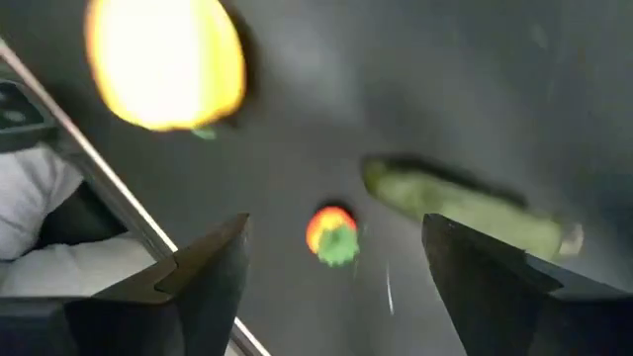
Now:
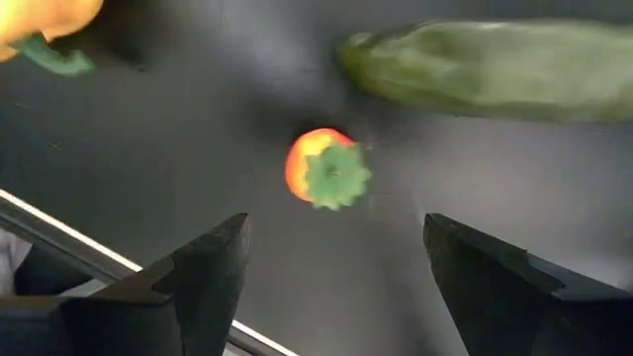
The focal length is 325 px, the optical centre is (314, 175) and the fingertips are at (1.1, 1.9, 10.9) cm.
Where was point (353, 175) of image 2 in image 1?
[348, 247]
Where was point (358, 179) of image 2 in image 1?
[350, 251]
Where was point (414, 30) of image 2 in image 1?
[410, 176]
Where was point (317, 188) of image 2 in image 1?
[324, 249]
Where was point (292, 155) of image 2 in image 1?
[314, 222]
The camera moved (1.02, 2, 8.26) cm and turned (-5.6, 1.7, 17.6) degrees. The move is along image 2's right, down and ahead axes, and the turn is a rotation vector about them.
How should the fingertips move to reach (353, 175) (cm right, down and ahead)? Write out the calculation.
Match in image 1: (348, 247)
Lens distortion: small
Without the rotation = (348, 247) rotated by (5.6, -1.7, -17.6) degrees = (353, 203)
Parallax in y = 203 - 175 = 28 px
Pixels from centre = 203 - 175 = 28 px
Depth = (focal length × move down - pixels from centre × move ahead) / parallax = (325 × 2 - 28 × 8.26) / 28 = (650 - 231.28) / 28 = 418.72 / 28 = 15.0 cm
Right of the camera = (x - centre x) × depth / focal length = (353 - 314) × 15.0 / 325 = 1.8 cm
Down from the camera = (y - centre y) × depth / focal length = (175 - 175) × 15.0 / 325 = 0.0 cm
From the fingertips = (right, down, depth) - fingertips = (1.8, 0.0, 15.0) - (1.1, 1.9, 10.9) = (0.7, -1.9, 4.1) cm
Is that point where the fingertips would close? no
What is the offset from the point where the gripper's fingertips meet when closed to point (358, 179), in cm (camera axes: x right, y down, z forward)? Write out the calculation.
Match in image 1: (350, 251)
Lens distortion: small
Without the rotation = (350, 251) rotated by (5.6, -1.7, -17.6) degrees = (356, 206)
Parallax in y = 206 - 179 = 27 px
Pixels from centre = 206 - 175 = 31 px
Depth = (focal length × move down - pixels from centre × move ahead) / parallax = (325 × 2 - 31 × 8.26) / 27 = (650 - 256.06) / 27 = 393.94 / 27 = 14.6 cm
Right of the camera = (x - centre x) × depth / focal length = (358 - 314) × 14.6 / 325 = 2.0 cm
Down from the camera = (y - centre y) × depth / focal length = (179 - 175) × 14.6 / 325 = 0.2 cm
From the fingertips = (right, down, depth) - fingertips = (2.0, 0.2, 14.6) - (1.1, 1.9, 10.9) = (0.9, -1.7, 3.7) cm
Is that point where the fingertips would close? no
